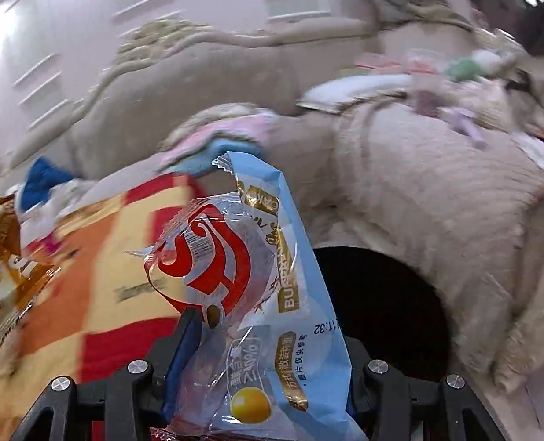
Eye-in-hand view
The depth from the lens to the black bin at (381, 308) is 25 cm.
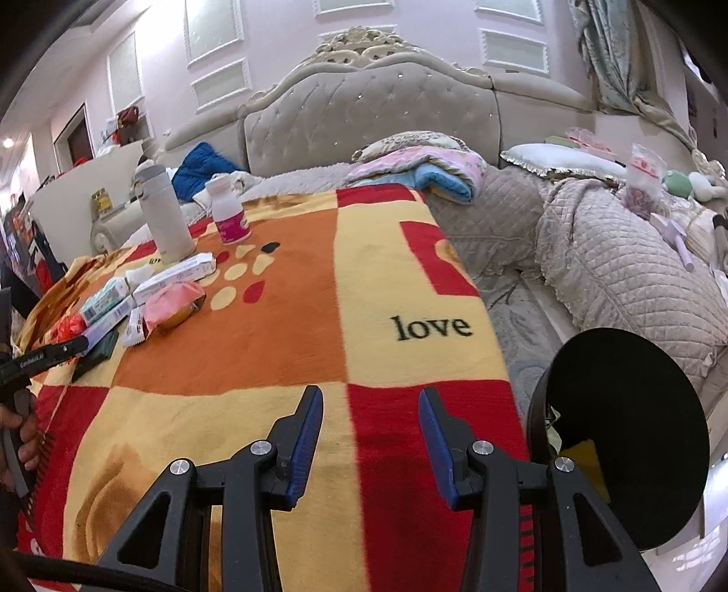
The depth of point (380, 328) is 20 cm.
